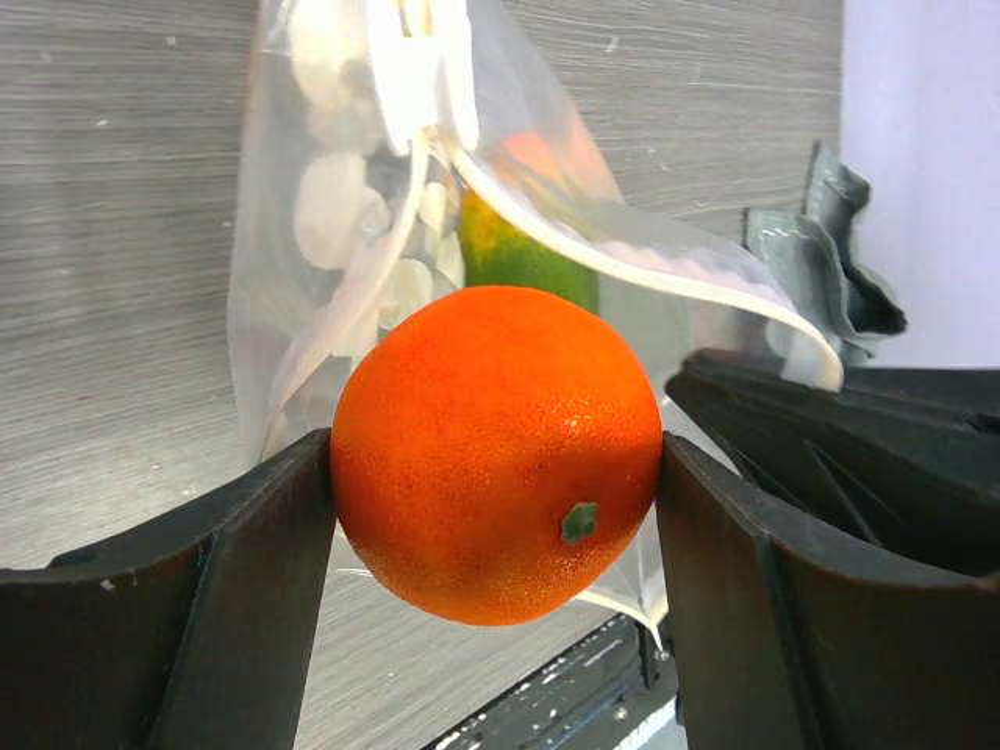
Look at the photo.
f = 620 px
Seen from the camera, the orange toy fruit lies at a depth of 0.114 metres.
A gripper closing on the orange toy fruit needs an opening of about 0.071 metres.
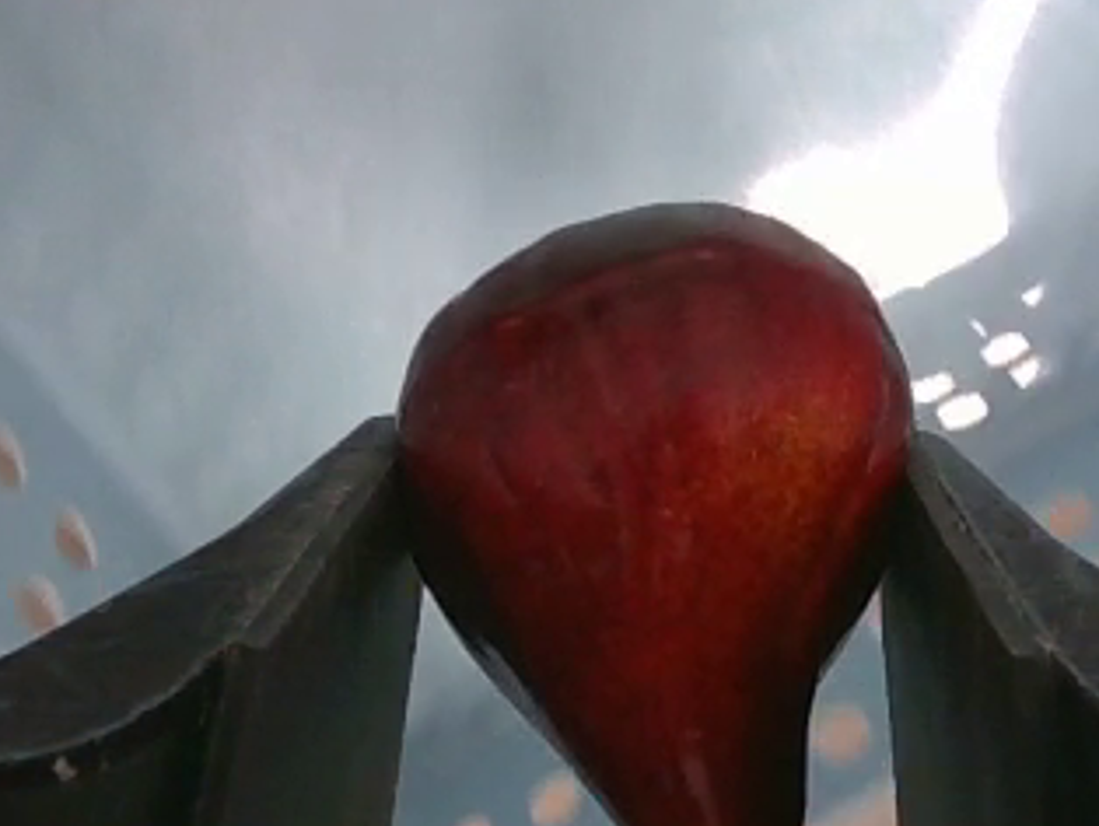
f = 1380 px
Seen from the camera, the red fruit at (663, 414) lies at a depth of 0.114 metres.
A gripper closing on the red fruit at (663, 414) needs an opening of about 0.042 metres.
